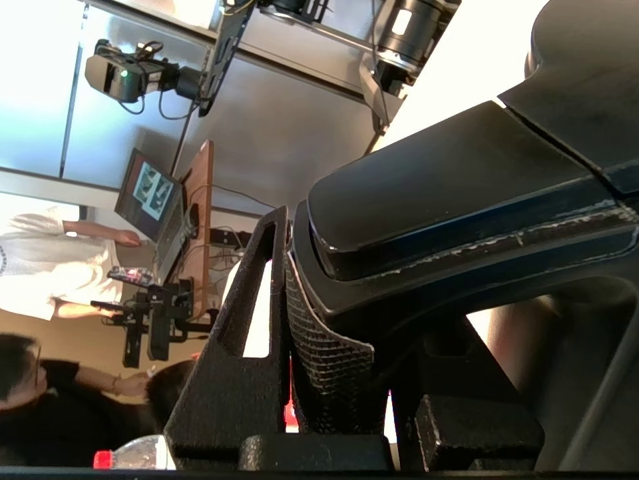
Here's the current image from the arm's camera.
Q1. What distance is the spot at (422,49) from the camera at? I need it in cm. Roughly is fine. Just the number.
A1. 112

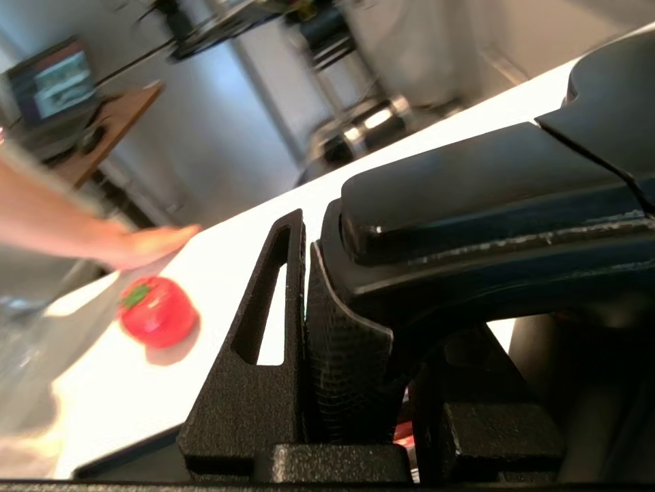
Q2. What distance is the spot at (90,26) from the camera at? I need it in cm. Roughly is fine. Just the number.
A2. 136

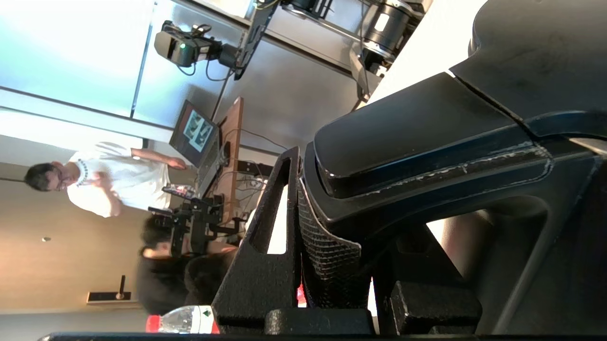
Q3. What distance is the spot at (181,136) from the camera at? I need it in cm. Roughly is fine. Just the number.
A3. 154

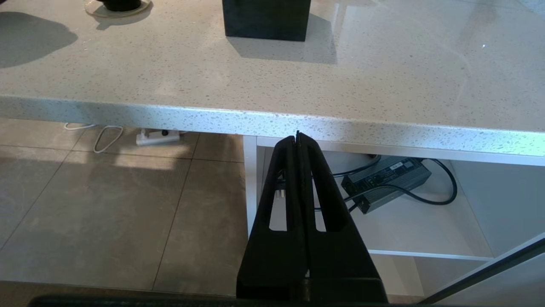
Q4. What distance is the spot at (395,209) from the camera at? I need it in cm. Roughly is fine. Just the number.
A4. 65

